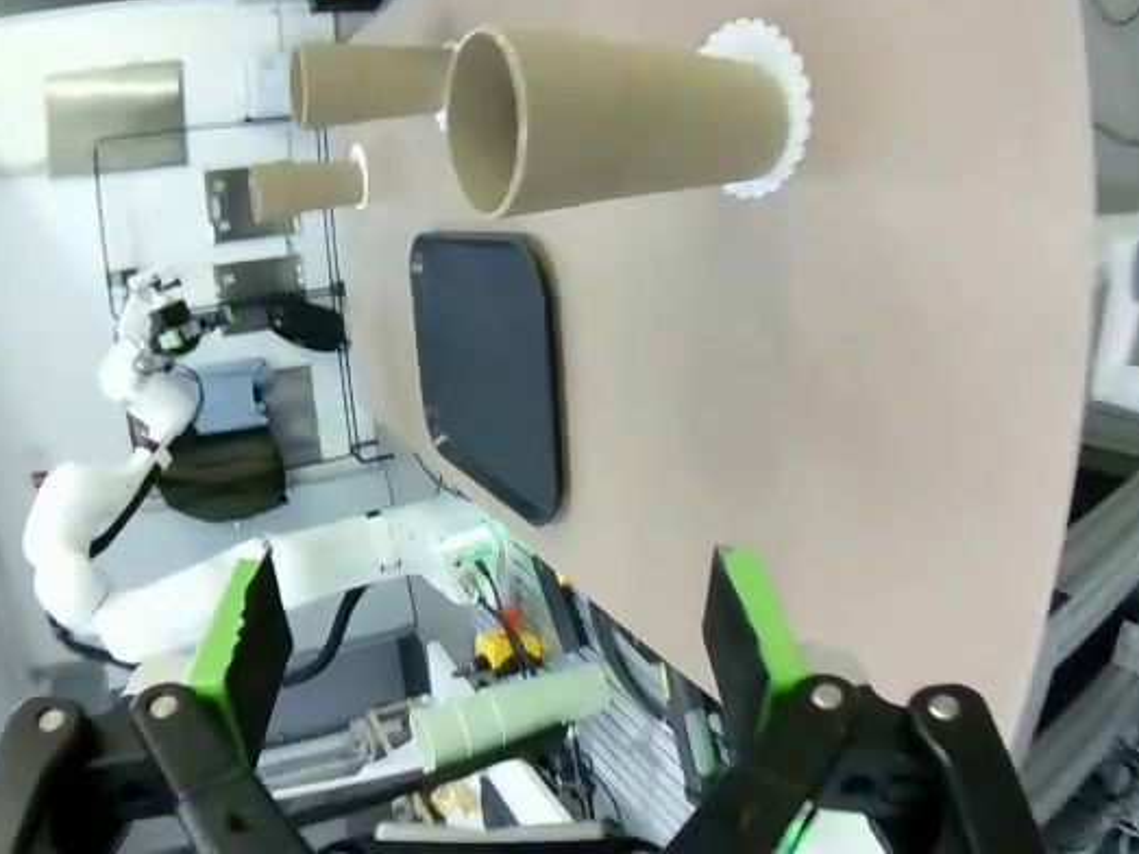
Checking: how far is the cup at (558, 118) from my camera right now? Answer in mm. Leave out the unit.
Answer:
309
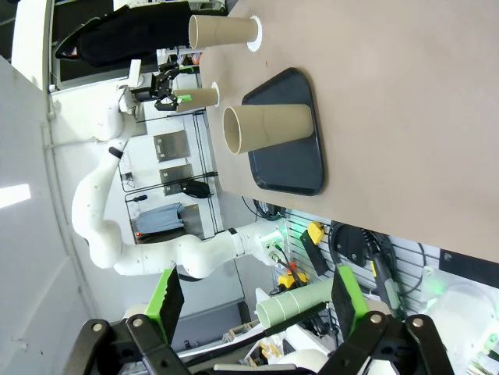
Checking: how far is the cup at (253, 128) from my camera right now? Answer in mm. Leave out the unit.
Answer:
457
